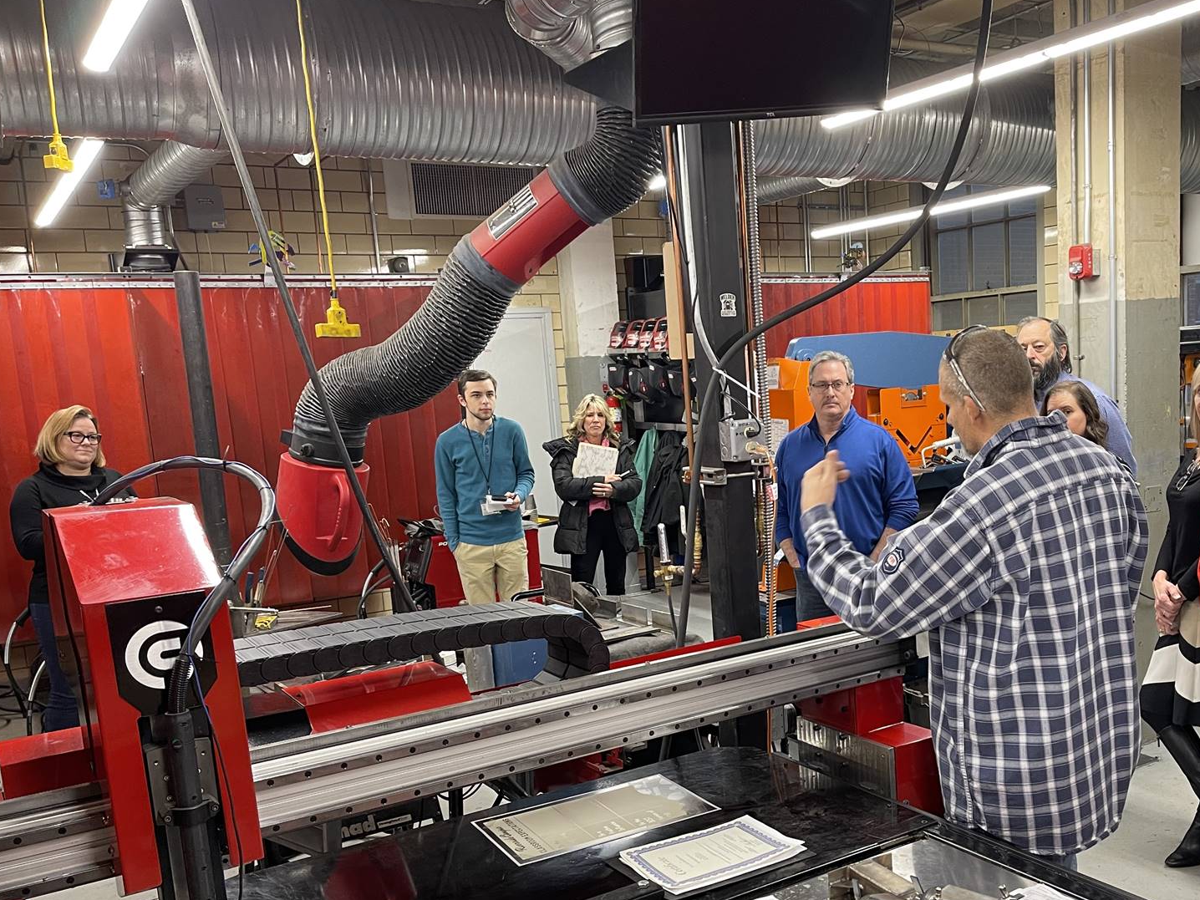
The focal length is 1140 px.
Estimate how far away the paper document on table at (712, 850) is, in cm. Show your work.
Endpoints: (619, 858), (805, 849)
Actual size ≈ 27.0 cm
Size in pixels = √((805 - 619)² + (858 - 849)²) = 186 px
Distance from the camera = focal length × actual size / size in pixels = 1140 × 27.0 / 186 = 165.5 cm
